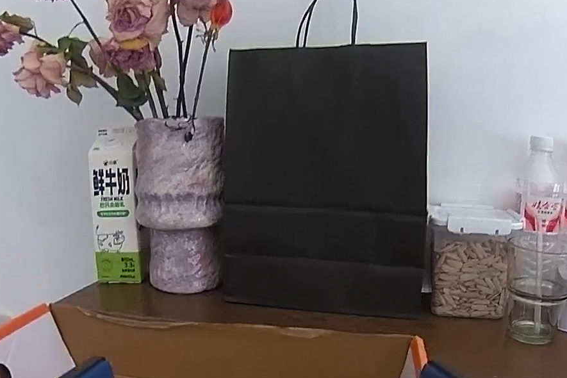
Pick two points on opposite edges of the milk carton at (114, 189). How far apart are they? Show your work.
Physical size ≈ 24.0 cm
Edges: (111, 128), (119, 282)
Apparent size = sqrt((119 - 111)^2 + (282 - 128)^2) = 154 px
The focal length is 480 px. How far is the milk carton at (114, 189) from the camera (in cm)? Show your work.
Depth = focal length * physical size / apparent size = 480 * 24.0 / 154 = 74.8 cm
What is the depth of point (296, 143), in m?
0.581
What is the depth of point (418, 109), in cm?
51.1
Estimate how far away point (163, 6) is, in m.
0.507
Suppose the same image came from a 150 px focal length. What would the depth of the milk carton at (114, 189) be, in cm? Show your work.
Depth = focal length * physical size / apparent size = 150 * 24.0 / 154 = 23.4 cm
